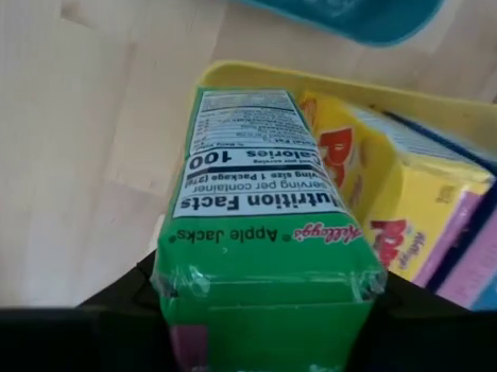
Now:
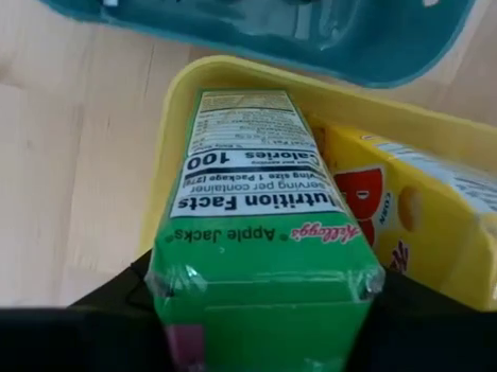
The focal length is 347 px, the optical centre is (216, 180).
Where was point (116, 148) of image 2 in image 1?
[158, 84]
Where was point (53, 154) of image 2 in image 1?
[106, 84]
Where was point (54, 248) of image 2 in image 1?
[98, 165]
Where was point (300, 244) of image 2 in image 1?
on the gripper
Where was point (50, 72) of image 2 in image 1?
[111, 13]
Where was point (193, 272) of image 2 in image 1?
moved
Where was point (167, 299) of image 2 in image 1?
on the gripper
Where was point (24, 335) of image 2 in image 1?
on the gripper
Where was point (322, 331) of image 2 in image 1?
on the gripper
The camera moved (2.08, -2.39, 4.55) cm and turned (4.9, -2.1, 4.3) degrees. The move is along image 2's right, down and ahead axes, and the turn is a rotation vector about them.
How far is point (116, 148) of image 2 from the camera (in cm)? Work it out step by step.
Same point in image 1: (158, 84)
Lens distortion: small
With the camera's turn undone = (158, 84) rotated by (-4.9, 2.1, -4.3) degrees = (166, 120)
Parallax in x = 166 − 116 = 50 px
Pixels from centre = 166 − 216 = -50 px
Depth = (focal length × move right − pixels from centre × move ahead) / parallax = (347 × 2.08 − (-50) × 4.55) / 50 = (721.76 − (-227.5)) / 50 = 949.26 / 50 = 19.0 cm
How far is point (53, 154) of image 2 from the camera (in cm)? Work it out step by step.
Same point in image 1: (106, 84)
Lens distortion: small
With the camera's turn undone = (106, 84) rotated by (-4.9, 2.1, -4.3) degrees = (116, 124)
Parallax in x = 116 − 53 = 63 px
Pixels from centre = 116 − 216 = -100 px
Depth = (focal length × move right − pixels from centre × move ahead) / parallax = (347 × 2.08 − (-100) × 4.55) / 63 = (721.76 − (-455)) / 63 = 1176.76 / 63 = 18.7 cm
